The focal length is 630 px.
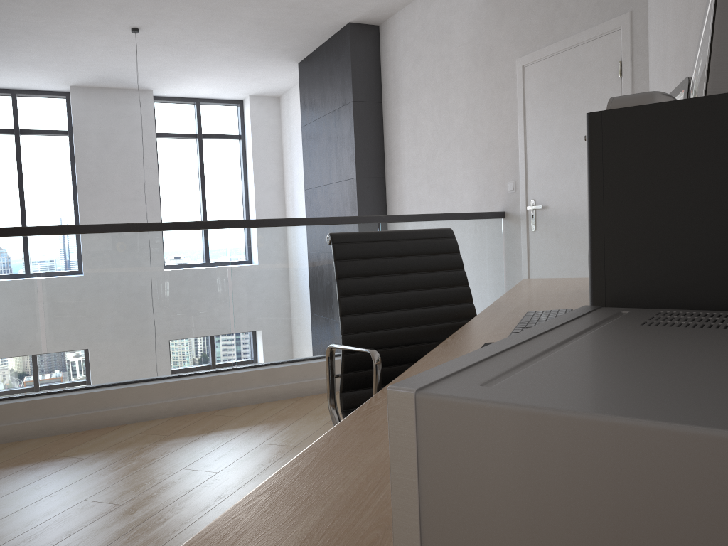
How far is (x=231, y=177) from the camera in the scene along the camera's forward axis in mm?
9317

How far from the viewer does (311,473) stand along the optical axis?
634mm

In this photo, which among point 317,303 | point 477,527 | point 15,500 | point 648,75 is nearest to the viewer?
point 477,527

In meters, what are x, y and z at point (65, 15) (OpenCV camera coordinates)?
(-2.61, -2.25, 5.53)

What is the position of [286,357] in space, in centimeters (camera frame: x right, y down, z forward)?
(-48, 53, 394)

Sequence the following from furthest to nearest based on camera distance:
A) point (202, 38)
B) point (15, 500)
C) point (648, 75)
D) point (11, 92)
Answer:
point (11, 92) > point (202, 38) > point (648, 75) > point (15, 500)

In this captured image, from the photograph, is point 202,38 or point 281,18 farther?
point 202,38

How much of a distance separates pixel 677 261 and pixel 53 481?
2817mm

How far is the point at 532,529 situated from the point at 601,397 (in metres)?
0.05

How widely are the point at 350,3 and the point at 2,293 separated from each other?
12.4 feet

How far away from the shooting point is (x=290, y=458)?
2.81m

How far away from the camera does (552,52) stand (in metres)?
4.01

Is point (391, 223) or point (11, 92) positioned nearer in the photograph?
point (391, 223)

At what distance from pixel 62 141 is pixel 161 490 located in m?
7.14

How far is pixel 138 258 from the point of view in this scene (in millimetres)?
3546

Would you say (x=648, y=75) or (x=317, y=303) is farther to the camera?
(x=317, y=303)

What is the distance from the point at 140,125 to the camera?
27.3 ft

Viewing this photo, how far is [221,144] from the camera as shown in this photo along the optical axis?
363 inches

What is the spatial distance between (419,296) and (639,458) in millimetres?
1825

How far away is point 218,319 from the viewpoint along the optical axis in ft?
12.3

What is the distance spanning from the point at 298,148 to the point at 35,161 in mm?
3423

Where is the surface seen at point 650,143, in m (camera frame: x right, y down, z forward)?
(0.22, -0.10, 0.48)

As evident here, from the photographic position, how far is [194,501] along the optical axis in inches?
94.1
